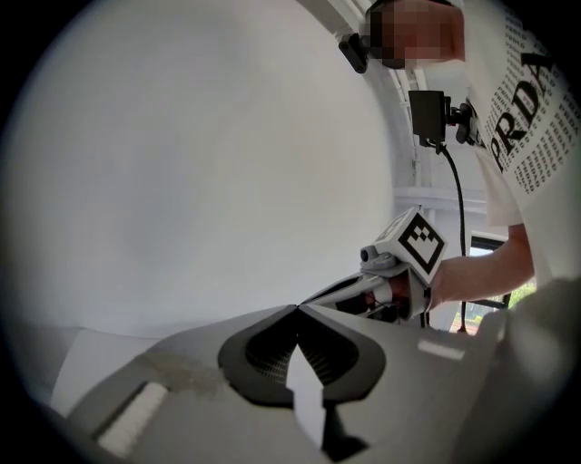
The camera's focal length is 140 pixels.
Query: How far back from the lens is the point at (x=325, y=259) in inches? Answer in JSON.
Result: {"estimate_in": 25.4}
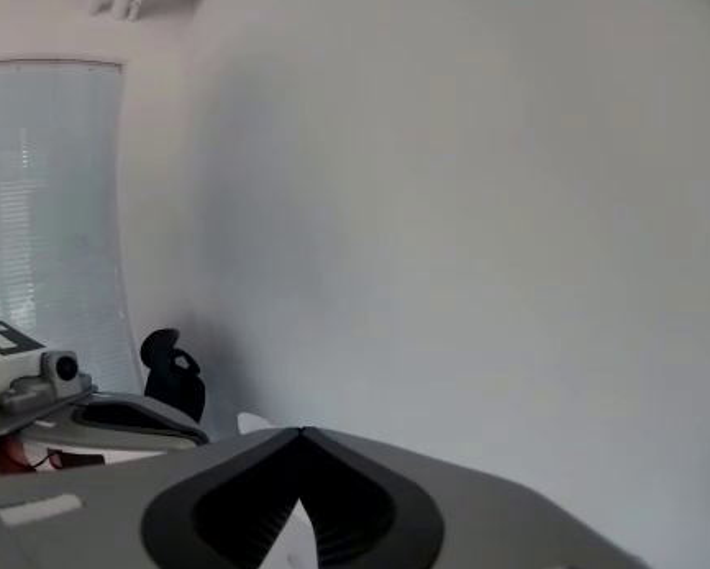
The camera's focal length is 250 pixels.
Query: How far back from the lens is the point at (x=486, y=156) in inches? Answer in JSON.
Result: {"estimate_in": 12.9}
